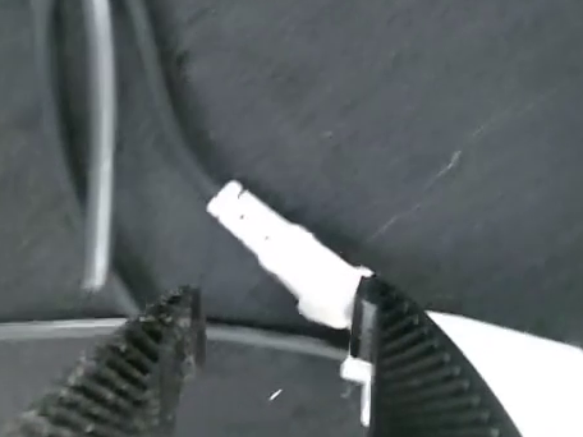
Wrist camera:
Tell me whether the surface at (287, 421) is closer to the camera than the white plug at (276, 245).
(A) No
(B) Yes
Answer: A
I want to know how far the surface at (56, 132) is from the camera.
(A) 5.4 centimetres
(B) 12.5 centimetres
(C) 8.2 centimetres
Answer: B
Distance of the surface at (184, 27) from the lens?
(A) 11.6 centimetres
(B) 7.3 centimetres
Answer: A
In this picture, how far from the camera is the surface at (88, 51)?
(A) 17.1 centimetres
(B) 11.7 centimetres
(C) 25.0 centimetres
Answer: B
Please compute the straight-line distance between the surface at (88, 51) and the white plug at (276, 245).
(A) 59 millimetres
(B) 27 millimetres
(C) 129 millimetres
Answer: A
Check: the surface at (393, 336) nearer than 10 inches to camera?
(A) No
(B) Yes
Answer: B
